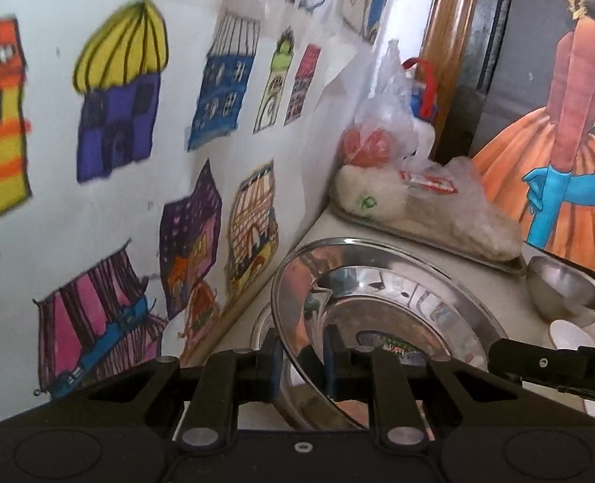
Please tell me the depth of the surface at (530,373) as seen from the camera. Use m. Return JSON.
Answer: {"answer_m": 0.140}
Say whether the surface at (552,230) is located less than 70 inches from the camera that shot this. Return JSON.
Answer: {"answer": true}
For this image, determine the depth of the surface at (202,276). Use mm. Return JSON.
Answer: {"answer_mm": 181}
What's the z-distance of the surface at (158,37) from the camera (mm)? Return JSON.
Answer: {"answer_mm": 90}
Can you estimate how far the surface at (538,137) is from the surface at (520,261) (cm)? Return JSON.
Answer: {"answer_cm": 45.0}
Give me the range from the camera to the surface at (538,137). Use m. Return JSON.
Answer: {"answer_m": 0.673}
